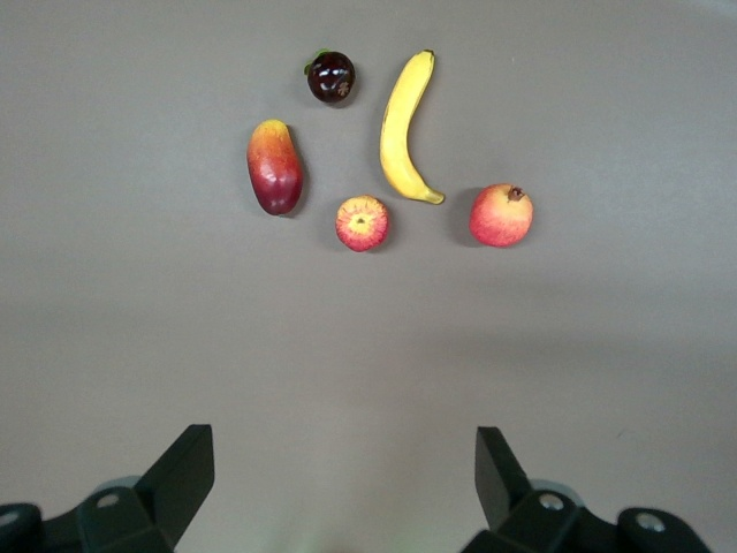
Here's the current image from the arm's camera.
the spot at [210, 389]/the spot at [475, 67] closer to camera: the spot at [475, 67]
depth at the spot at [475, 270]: 0.620 m
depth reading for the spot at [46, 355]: 0.678 m
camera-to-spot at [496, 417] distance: 0.648 m
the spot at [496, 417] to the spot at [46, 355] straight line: 0.687 m
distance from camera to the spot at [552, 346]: 0.628 m
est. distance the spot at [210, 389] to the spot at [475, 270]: 0.429 m
